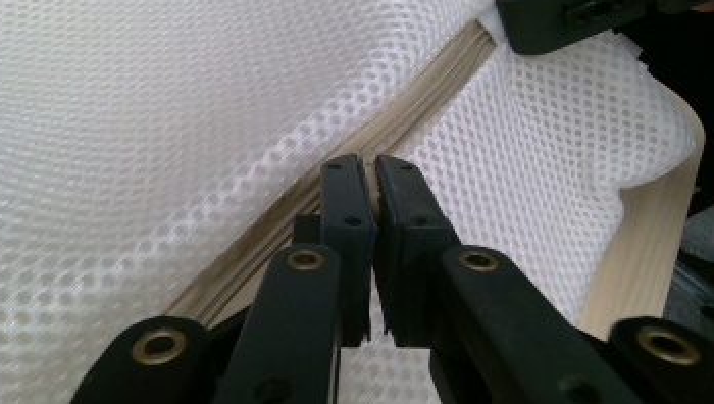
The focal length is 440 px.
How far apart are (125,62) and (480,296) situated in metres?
0.143

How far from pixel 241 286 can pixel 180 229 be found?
0.080 ft

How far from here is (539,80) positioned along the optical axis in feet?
0.634

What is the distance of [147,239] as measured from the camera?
95 mm

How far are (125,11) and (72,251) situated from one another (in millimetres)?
114

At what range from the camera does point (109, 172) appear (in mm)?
126

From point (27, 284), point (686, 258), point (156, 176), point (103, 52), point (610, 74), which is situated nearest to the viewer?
point (27, 284)

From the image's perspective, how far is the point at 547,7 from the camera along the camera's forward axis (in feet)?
0.567

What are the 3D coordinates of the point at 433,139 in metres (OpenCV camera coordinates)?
(0.027, -0.022, 0.158)

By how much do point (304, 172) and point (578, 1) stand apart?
0.439ft

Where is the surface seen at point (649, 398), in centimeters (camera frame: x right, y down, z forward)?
(3.5, 2.4, 5.6)

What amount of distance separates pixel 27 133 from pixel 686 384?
0.170 meters

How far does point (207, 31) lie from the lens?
0.160 m

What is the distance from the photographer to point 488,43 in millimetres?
186

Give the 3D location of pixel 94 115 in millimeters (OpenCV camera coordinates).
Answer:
(-84, -28, 136)

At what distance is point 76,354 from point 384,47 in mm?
121

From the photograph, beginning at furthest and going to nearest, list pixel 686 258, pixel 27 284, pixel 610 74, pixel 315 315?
pixel 686 258 → pixel 610 74 → pixel 27 284 → pixel 315 315

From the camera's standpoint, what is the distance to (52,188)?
0.409ft

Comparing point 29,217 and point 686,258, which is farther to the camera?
point 686,258

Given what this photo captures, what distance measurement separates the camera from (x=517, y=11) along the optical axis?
17.5cm

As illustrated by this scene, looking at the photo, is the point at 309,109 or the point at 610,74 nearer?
the point at 309,109

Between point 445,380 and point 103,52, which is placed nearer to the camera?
point 445,380

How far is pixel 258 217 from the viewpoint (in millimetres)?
108
